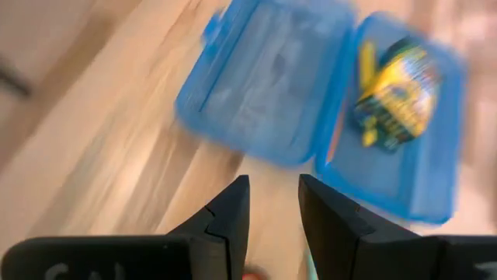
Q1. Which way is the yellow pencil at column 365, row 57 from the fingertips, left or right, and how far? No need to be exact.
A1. Around 13 centimetres right.

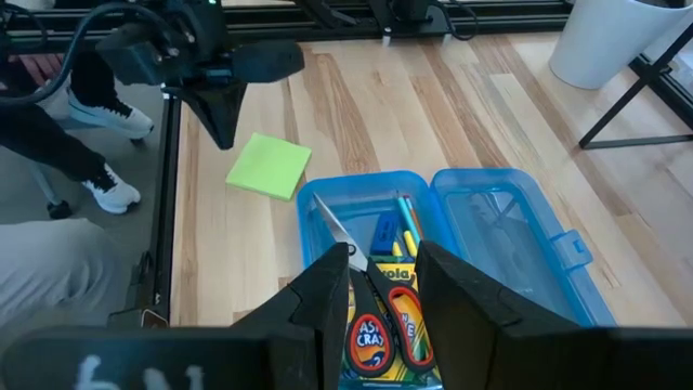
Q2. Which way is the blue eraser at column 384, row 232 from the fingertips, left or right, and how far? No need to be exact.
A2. Around 3 centimetres right.

